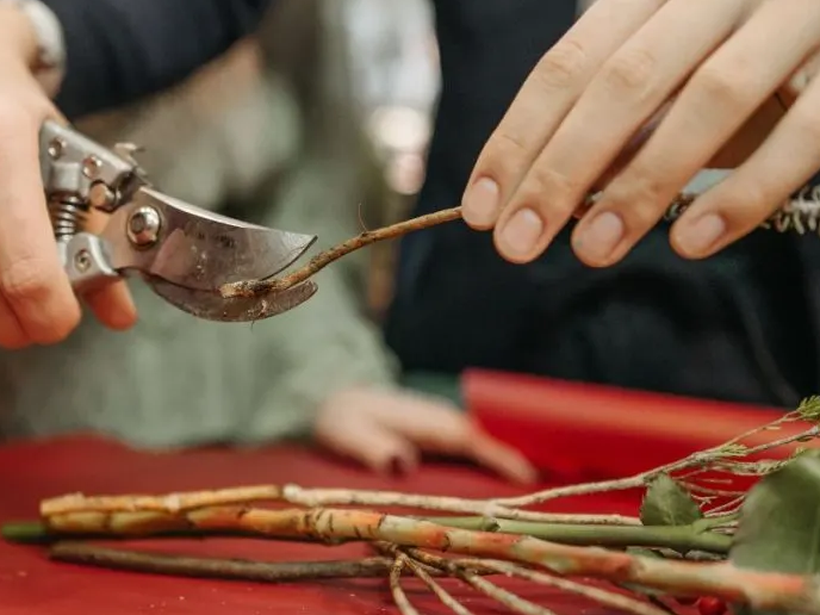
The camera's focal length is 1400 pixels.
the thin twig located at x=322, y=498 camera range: 424 millimeters
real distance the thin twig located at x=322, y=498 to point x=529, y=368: 152 millimeters
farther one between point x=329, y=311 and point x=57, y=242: Point x=329, y=311
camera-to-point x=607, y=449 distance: 494 millimeters
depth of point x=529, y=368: 547 millimeters
